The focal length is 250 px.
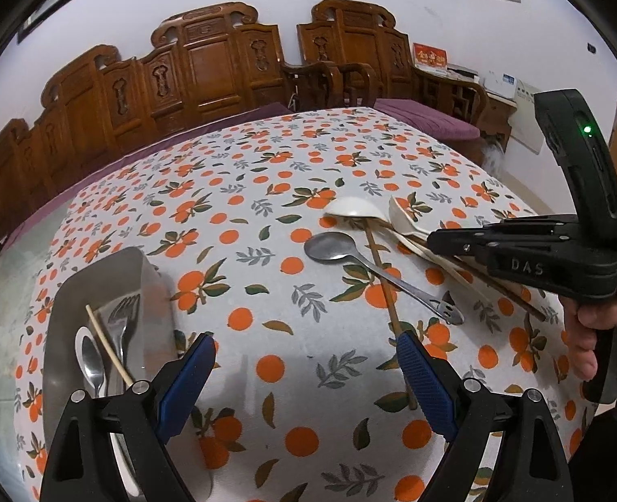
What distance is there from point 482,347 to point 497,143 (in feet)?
5.589

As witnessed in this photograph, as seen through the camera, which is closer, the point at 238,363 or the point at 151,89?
the point at 238,363

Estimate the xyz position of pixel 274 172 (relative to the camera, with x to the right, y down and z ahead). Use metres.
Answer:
(-0.050, -0.116, 0.354)

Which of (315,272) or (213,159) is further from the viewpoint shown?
(213,159)

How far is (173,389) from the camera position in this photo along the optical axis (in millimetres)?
68

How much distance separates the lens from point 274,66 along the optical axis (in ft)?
3.212

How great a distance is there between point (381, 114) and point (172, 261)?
2.022ft

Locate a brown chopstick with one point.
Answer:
[384, 283]

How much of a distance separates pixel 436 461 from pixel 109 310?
315 millimetres

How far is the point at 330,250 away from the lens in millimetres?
232

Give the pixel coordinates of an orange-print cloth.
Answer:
(267,194)

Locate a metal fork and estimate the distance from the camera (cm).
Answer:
(123, 316), 17.6 cm

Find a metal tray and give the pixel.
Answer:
(104, 275)

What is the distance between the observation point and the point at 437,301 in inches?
7.56

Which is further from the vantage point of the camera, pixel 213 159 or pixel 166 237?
pixel 213 159

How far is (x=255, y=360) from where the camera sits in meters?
0.166

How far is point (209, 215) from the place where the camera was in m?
0.289

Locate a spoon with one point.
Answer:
(90, 356)

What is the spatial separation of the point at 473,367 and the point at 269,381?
0.156 m

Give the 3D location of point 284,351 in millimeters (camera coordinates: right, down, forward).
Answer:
(-17, 73, 171)

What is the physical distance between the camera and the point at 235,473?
10.7 centimetres

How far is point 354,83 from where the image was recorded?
2.658 ft
